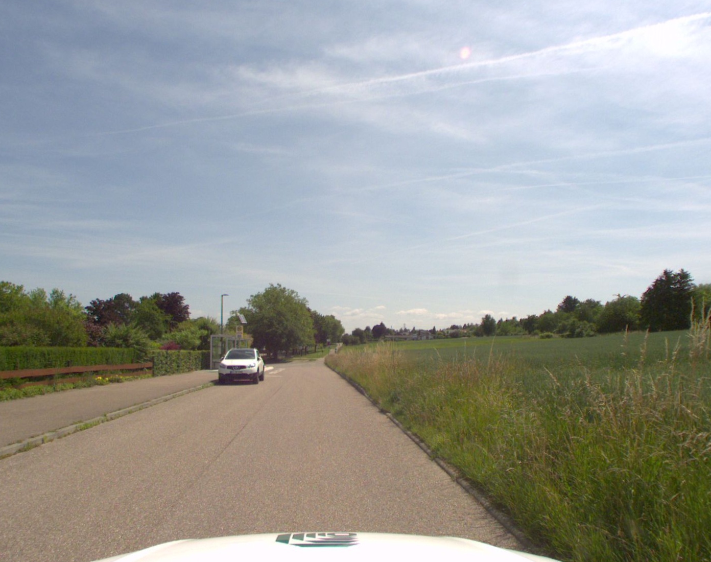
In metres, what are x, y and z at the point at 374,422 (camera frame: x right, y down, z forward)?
(0.34, 2.82, 9.77)

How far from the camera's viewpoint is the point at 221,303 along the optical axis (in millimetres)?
40766

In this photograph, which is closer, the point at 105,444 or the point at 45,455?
the point at 45,455

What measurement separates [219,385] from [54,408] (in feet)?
33.7

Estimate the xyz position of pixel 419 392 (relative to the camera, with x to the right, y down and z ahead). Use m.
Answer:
(1.22, 2.19, 9.76)

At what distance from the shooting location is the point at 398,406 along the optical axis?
1032 cm

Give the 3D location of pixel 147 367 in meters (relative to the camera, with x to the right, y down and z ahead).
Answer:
(-10.41, 4.22, 23.47)

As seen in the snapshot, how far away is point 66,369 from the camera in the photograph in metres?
15.2

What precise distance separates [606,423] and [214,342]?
3979 centimetres

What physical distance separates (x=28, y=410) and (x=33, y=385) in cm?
342

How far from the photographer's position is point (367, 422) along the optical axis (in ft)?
32.0

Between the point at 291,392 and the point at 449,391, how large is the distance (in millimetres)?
9581

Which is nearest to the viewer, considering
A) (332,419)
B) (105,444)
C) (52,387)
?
(105,444)

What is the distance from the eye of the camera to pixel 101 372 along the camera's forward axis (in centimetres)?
1799

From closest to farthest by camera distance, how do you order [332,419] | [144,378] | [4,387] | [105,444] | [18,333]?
[105,444] → [332,419] → [4,387] → [18,333] → [144,378]

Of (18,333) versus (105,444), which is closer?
(105,444)

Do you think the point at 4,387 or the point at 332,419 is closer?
the point at 332,419

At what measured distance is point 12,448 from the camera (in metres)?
6.55

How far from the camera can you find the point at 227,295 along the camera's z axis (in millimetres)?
40925

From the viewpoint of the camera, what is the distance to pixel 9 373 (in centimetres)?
1214

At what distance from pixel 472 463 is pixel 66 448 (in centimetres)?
600

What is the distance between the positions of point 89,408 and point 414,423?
7.68 metres

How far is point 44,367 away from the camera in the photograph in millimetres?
13997
